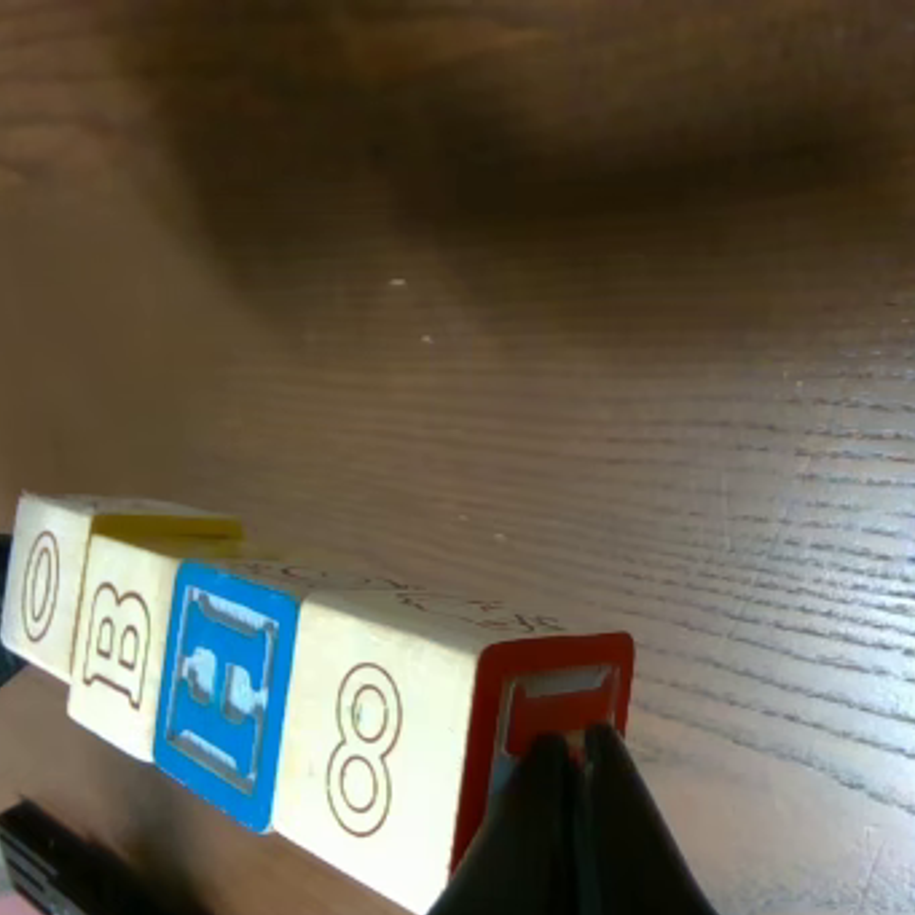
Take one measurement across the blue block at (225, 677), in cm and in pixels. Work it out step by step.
Real size ≈ 2.9 cm
Endpoints: (209, 802), (239, 579)
Apparent size = sqrt((239 - 209)^2 + (802 - 579)^2) = 225 px
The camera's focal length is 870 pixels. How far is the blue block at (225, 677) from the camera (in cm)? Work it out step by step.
Depth = focal length * real size / apparent size = 870 * 2.9 / 225 = 11.2 cm
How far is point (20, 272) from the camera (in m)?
0.381
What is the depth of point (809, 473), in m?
0.182
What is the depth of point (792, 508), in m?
0.187
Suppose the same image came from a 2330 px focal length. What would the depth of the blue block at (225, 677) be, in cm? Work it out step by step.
Depth = focal length * real size / apparent size = 2330 * 2.9 / 225 = 30.0 cm
